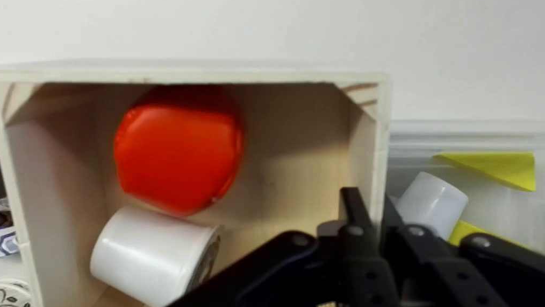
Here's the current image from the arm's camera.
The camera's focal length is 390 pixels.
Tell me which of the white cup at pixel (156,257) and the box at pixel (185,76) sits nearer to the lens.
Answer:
the box
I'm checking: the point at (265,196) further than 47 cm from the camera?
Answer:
no
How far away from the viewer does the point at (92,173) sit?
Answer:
around 18.0 cm
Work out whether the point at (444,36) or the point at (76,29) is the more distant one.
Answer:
the point at (76,29)
